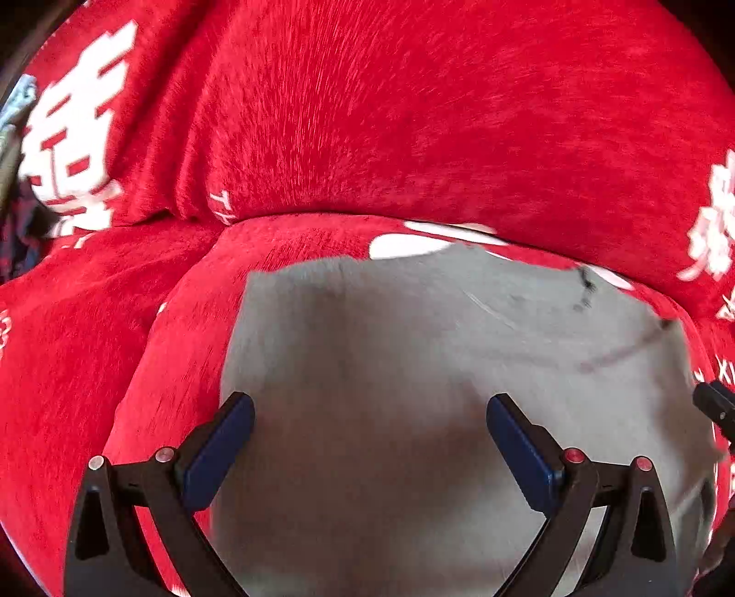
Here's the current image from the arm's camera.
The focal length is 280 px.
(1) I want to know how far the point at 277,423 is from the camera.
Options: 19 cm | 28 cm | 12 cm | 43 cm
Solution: 12 cm
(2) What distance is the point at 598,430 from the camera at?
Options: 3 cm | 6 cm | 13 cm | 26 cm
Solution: 13 cm
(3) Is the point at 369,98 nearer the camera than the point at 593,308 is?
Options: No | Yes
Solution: Yes
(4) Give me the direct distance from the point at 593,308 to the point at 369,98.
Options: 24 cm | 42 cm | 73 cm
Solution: 24 cm
